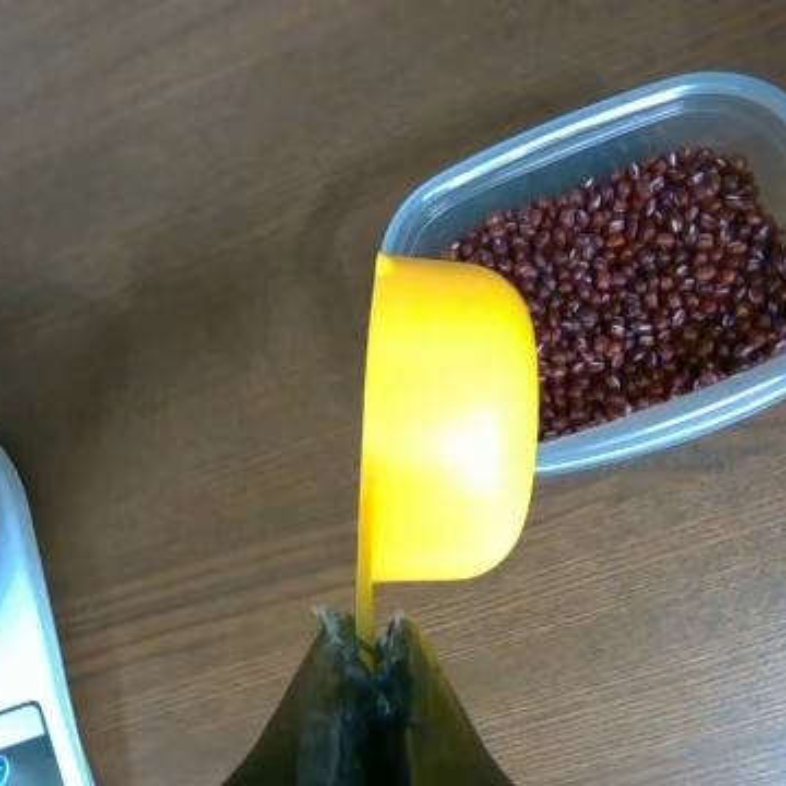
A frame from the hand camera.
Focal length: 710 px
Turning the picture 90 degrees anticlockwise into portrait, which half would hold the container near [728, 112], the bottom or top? top
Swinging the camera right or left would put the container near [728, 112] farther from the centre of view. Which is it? left
